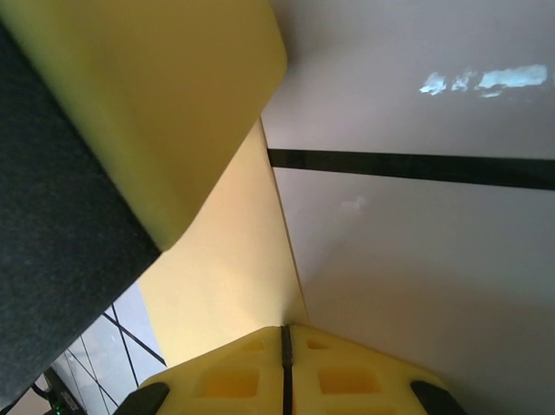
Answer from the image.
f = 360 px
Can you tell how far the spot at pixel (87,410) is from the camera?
About 0.391 metres.
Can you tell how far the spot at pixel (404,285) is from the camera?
About 0.065 metres.
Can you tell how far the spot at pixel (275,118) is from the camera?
About 0.073 metres.
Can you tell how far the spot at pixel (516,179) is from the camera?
About 0.048 metres.
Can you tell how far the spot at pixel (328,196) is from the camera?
About 0.070 metres.
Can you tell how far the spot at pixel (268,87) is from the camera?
About 0.060 metres.
